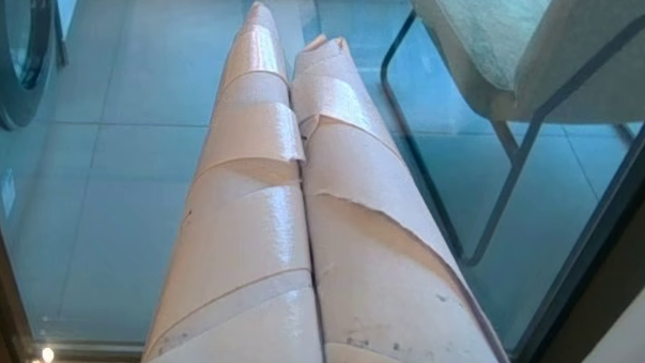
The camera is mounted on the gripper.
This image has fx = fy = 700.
What's the range from the camera to the surface at (76, 221)? Use inches. Digits only. Answer: 35.4
What's the range from the camera to the surface at (518, 309)? Use inches. Digits only. Answer: 43.1
What's the range from the camera to the surface at (535, 316)? Use inches. Digits only. Answer: 44.0
What's the range from the camera to the surface at (59, 237)? Use inches. Digits only. Answer: 36.1
What's the range from the camera to the surface at (57, 333)? Use inches. Digits only. Answer: 43.0
What's the range from the camera to the surface at (164, 74)? Use inches. Digits only. Answer: 28.8
